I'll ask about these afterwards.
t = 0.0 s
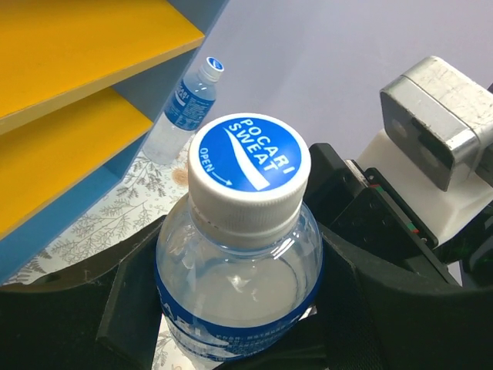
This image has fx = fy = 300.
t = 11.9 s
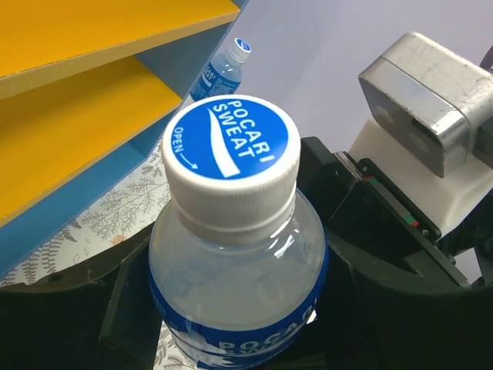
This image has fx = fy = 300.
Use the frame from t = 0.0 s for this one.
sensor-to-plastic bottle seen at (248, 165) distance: 3 inches
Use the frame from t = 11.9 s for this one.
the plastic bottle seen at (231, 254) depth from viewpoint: 3 inches
